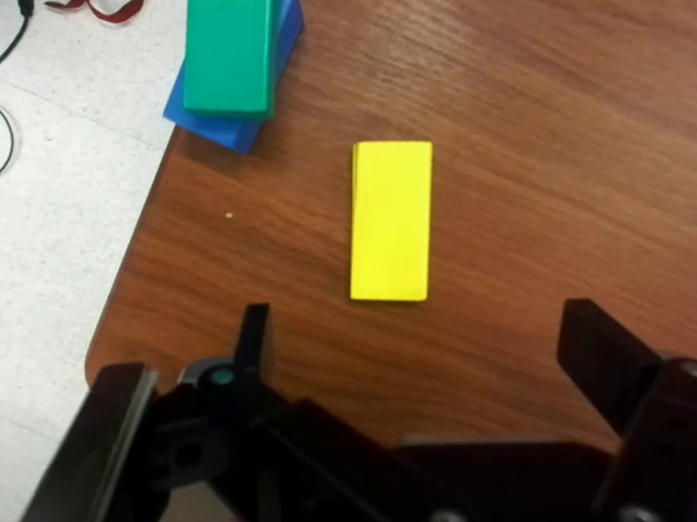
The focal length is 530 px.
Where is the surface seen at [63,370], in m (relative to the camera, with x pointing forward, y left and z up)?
(1.031, 0.563, -0.216)

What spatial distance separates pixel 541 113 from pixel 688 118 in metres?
0.057

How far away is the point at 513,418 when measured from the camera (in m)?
0.233

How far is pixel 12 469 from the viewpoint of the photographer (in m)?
1.056

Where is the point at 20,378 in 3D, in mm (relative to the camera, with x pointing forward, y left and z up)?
(1034, 651, -234)

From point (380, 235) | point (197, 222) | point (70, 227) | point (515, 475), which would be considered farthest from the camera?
point (70, 227)

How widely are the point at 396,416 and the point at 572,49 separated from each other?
169 mm

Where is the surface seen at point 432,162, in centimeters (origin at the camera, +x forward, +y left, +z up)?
(22.2, -3.5, 4.1)

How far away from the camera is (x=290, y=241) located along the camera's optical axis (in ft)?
0.746

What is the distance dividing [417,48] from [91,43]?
37.21 inches

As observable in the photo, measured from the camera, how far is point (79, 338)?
3.356ft

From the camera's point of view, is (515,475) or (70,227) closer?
(515,475)

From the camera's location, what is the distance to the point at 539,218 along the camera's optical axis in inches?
8.78

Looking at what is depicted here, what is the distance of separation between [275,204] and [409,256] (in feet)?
0.203

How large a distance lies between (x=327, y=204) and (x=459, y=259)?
61 mm

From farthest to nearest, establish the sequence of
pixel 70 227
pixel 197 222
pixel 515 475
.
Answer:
pixel 70 227 > pixel 197 222 > pixel 515 475

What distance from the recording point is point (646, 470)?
0.080 m

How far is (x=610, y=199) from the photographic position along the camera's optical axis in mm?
221

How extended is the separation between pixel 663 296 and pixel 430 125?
0.119 m

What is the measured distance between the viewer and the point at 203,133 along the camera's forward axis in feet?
0.634

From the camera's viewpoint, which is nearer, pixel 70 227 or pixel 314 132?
pixel 314 132

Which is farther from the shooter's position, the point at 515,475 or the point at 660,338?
the point at 660,338

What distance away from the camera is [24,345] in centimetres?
102.5
